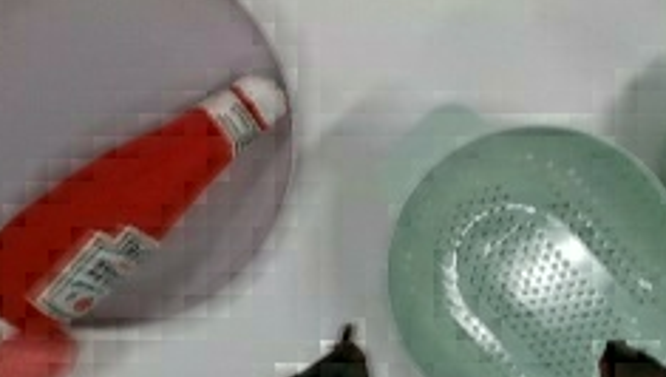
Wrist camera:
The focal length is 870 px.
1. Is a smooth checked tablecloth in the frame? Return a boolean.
false
2. i need the depth for the point at (x=114, y=197)
521 mm
3. If I'm looking through this camera, how far away is the strainer at (x=573, y=313)?
549 mm
4. Based on this photo, what's the distance between the point at (x=333, y=301) and the point at (x=267, y=372)?
64 mm
